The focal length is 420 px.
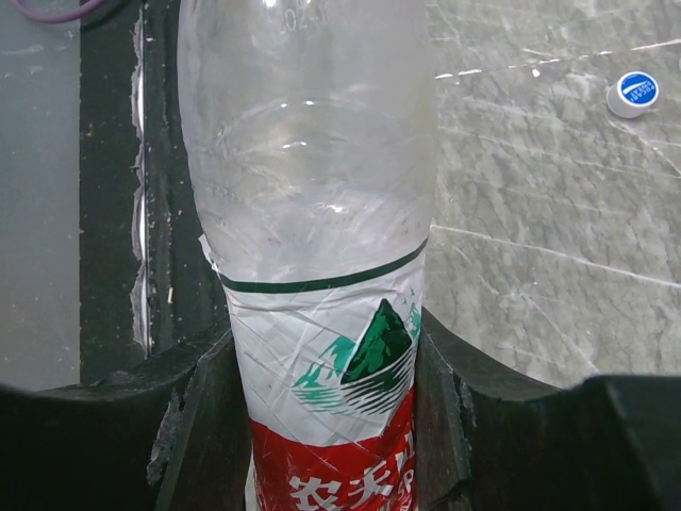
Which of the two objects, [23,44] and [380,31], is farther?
[23,44]

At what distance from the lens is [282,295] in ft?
0.258

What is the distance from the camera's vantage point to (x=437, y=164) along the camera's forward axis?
31.8 cm

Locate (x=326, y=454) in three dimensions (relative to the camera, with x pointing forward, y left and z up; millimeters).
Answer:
(92, 5, -44)

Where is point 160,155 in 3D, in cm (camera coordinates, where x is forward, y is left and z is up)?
(33.5, 15.1, 7.9)

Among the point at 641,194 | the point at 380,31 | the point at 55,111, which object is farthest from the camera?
the point at 55,111

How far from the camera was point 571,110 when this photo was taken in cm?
31.8

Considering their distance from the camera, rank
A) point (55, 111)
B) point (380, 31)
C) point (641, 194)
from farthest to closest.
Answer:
point (55, 111)
point (641, 194)
point (380, 31)

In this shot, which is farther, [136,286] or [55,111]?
[55,111]

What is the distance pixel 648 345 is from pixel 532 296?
8.3 centimetres

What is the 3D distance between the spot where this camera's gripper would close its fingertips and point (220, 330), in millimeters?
52

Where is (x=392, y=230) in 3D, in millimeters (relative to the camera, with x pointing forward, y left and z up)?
(82, -9, 5)

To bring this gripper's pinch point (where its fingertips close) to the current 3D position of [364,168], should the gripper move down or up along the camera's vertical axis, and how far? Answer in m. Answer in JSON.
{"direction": "up", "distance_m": 0.034}

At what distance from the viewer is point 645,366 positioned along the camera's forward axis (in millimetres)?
281

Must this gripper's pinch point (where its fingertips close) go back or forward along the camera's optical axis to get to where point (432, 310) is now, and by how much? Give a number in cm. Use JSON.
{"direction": "forward", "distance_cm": 14.9}

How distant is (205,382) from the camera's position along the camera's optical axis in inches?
2.92

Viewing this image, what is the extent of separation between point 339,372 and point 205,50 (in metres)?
0.067

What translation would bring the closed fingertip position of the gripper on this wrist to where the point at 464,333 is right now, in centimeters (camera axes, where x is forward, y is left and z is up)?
(14.5, -8.7, -3.8)

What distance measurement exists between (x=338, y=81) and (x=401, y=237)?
0.032 m

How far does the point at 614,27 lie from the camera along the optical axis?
1.077 feet

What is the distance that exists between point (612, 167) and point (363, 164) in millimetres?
304

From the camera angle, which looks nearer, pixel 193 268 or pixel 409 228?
pixel 409 228

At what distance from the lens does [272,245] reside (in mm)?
77

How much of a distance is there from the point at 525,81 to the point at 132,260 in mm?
335

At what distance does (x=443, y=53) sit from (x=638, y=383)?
0.351 meters

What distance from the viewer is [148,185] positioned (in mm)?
330

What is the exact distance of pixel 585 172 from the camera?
0.308 m
